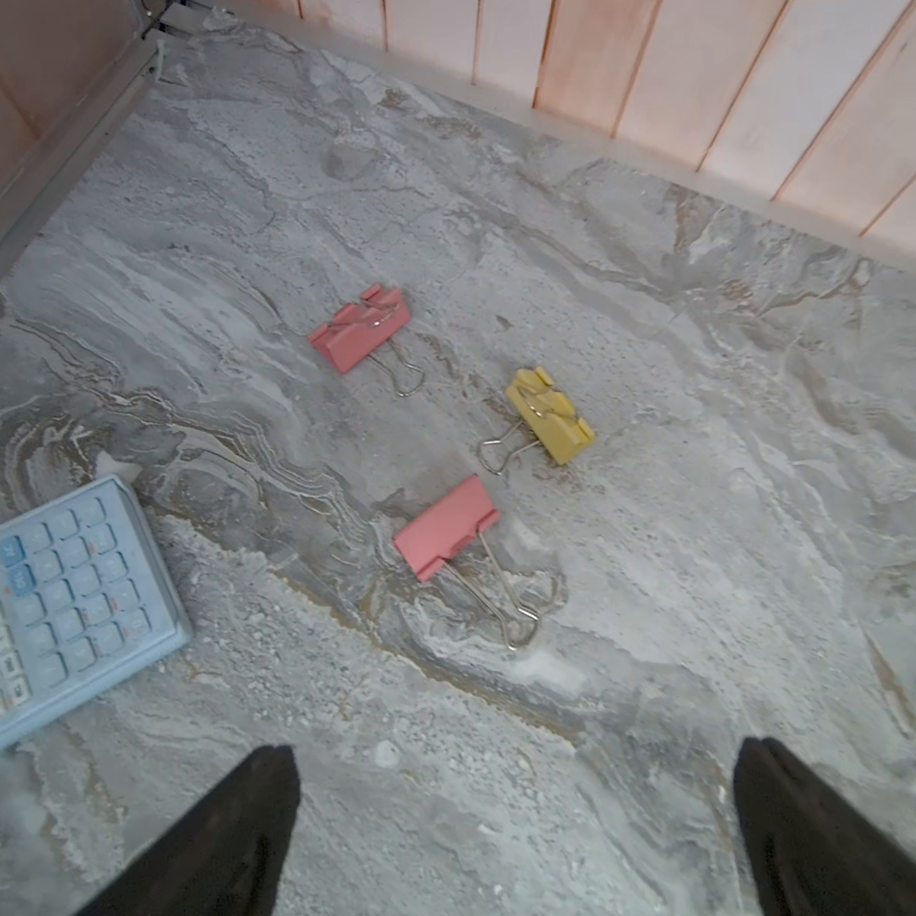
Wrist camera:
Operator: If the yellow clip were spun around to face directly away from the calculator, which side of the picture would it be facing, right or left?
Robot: right
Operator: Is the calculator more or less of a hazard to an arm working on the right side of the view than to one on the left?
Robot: less
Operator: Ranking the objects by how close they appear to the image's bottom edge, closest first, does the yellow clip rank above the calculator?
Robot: no
